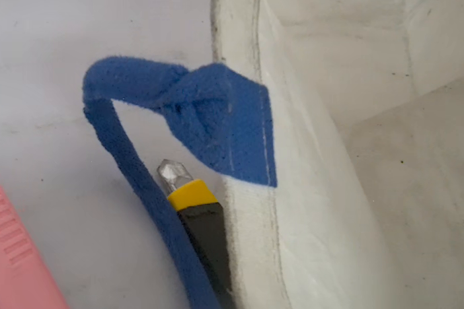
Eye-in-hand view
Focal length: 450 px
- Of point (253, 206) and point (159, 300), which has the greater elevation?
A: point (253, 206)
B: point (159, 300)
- A
